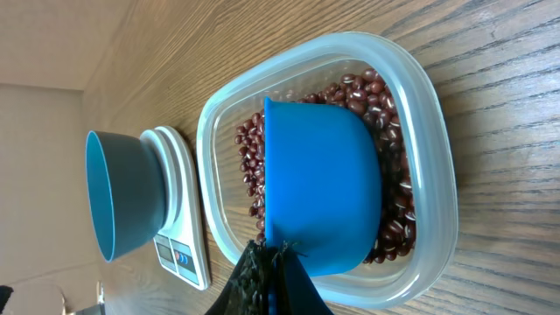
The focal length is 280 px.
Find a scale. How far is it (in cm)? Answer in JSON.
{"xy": [178, 240], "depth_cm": 38.8}
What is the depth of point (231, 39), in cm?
29.6
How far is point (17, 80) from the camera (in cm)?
84.2
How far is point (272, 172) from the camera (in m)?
0.108
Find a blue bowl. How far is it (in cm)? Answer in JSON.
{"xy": [123, 170], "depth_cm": 31.3}
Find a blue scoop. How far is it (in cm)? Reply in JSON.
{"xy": [324, 178], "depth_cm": 11.2}
